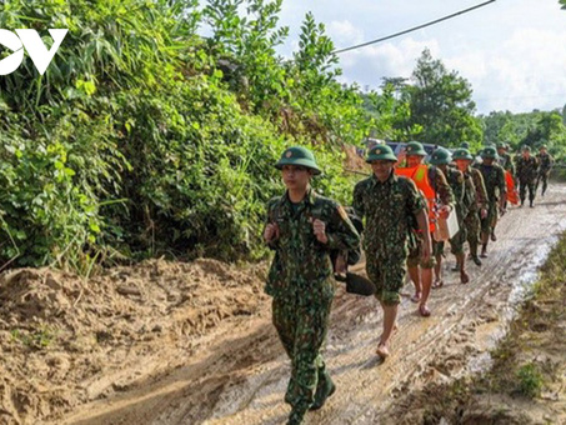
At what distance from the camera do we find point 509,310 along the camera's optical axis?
6.60 m

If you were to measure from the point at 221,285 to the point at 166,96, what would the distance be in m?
2.95

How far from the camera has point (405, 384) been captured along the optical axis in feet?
15.4

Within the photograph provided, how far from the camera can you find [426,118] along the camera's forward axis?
42.5m

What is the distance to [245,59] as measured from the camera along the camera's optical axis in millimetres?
11614

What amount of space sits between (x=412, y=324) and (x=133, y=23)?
519 centimetres

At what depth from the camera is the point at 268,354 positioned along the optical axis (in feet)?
17.8

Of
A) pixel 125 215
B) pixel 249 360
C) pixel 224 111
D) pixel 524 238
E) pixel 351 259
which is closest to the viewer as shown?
pixel 351 259

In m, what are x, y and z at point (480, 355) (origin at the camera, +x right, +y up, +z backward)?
(1.77, -1.28, -5.21)

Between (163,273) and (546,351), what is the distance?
4179mm

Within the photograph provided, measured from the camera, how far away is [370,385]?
4.70 metres

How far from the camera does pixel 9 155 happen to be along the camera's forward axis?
6141 mm

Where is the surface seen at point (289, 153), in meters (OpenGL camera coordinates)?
(0.04, 0.39, -3.93)

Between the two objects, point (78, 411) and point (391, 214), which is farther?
point (391, 214)

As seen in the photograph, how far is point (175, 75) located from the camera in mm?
9050

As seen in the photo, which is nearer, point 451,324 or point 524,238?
point 451,324

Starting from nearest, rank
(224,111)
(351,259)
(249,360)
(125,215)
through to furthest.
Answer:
(351,259) → (249,360) → (125,215) → (224,111)

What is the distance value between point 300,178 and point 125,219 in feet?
14.1

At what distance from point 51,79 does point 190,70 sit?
3551mm

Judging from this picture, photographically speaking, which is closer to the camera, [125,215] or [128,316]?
[128,316]

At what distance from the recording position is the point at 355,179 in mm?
13529

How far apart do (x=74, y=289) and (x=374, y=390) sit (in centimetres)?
309

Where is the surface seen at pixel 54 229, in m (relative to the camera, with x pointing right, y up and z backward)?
(-2.35, -0.17, -6.24)
